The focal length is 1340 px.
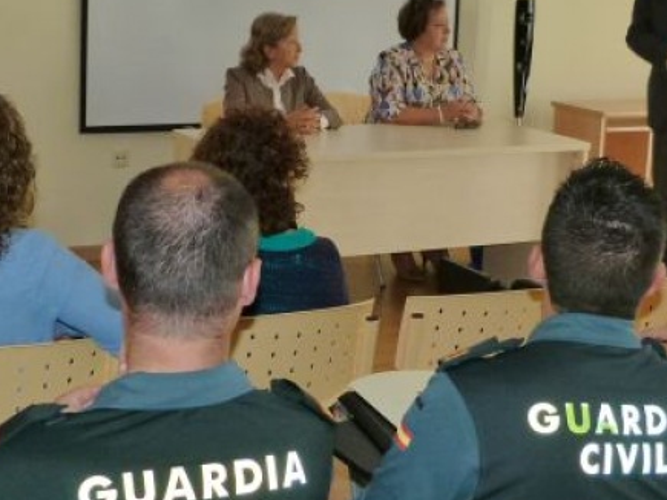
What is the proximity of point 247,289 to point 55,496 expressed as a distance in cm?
42

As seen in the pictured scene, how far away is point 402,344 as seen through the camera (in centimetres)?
315

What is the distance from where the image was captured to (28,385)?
103 inches

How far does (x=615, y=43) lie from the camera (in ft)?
26.5

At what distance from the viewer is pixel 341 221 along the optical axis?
5.18 m

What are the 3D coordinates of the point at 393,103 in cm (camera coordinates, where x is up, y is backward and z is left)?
(63, -576, -26)

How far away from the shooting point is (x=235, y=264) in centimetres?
180

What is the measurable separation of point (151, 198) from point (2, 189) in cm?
93

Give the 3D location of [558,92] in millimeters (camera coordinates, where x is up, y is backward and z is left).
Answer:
(937, -7951, -1344)

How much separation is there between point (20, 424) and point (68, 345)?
3.23 feet

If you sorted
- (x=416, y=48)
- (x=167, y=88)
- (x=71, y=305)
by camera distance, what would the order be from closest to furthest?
(x=71, y=305) → (x=416, y=48) → (x=167, y=88)

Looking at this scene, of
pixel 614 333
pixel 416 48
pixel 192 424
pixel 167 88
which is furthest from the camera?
pixel 167 88

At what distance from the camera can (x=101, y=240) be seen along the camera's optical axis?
22.2ft

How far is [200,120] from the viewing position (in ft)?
22.3

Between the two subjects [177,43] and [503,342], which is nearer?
[503,342]

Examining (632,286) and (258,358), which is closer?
(632,286)

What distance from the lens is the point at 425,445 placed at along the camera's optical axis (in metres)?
1.90

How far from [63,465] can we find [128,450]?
0.25 feet

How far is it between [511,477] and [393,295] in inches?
173

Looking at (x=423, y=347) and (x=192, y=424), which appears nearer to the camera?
(x=192, y=424)

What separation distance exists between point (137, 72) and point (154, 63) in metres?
0.10

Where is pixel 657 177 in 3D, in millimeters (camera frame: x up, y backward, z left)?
(346, -6348, -1532)

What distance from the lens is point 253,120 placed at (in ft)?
10.3
